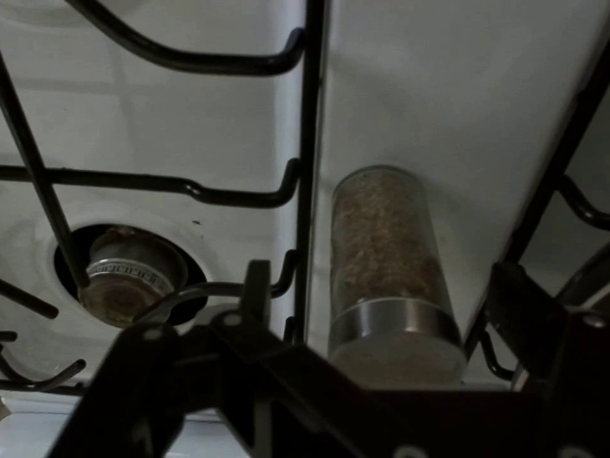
Operator: Say whether the spice bottle at (x=382, y=242) is located less than 0.4 meters from the camera that shot this.
A. Yes B. No
Robot: A
Operator: Estimate the distance from the camera to the surface at (x=51, y=48).
A. 0.044 meters B. 0.207 meters C. 0.447 meters D. 0.096 meters
Robot: B
Operator: Of the two, the surface at (x=451, y=419) and the surface at (x=502, y=63), which one is farther back?
A. the surface at (x=502, y=63) B. the surface at (x=451, y=419)
Robot: A
Operator: Depth of the surface at (x=149, y=268) from the viewer?
A. 0.172 meters B. 0.289 meters
Robot: B
Operator: Find the depth of the surface at (x=427, y=259).
A. 0.078 meters B. 0.170 meters
Robot: B
Operator: Which is the more faraway one, the surface at (x=139, y=334) or the surface at (x=168, y=284)?
A. the surface at (x=168, y=284) B. the surface at (x=139, y=334)
Robot: A
Operator: What's the 3D distance the surface at (x=168, y=284) to the surface at (x=451, y=419)?
A. 0.034 meters B. 0.239 meters C. 0.125 meters D. 0.065 meters
Robot: B
